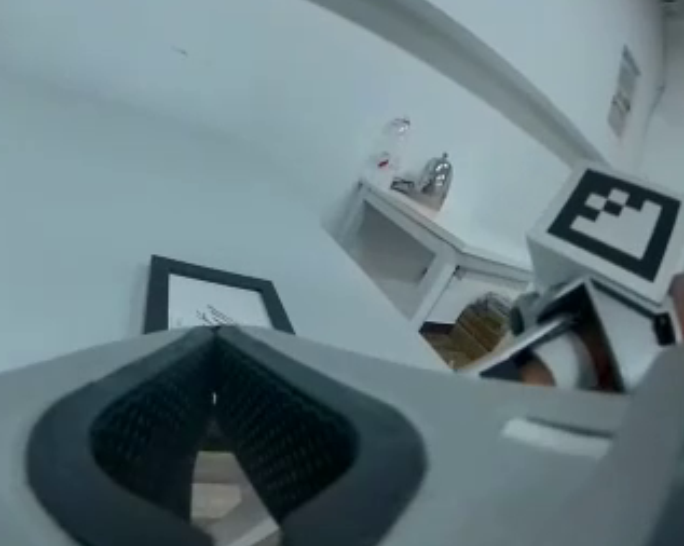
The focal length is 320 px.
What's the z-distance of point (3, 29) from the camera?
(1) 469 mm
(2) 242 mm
1
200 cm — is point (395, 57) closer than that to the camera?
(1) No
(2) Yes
2
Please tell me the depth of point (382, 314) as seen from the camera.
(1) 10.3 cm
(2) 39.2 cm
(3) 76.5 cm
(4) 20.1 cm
2
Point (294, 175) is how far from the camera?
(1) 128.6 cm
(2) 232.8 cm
1
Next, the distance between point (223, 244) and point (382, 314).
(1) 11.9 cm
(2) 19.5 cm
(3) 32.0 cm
2
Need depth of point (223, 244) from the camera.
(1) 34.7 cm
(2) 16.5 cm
1
